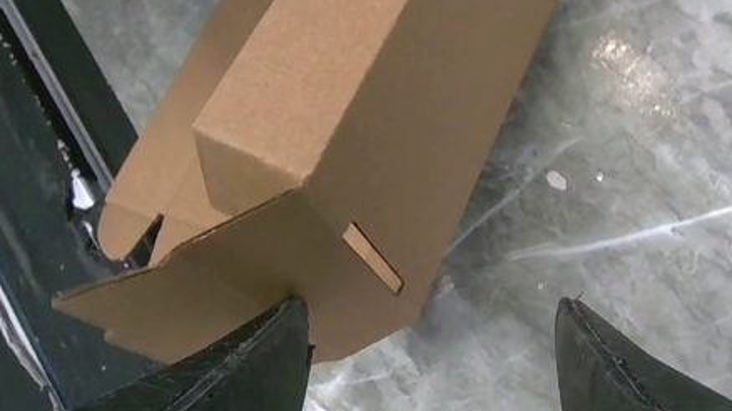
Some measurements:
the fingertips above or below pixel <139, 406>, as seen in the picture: above
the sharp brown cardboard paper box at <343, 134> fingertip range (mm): 47
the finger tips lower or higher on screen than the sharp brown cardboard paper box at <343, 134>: lower
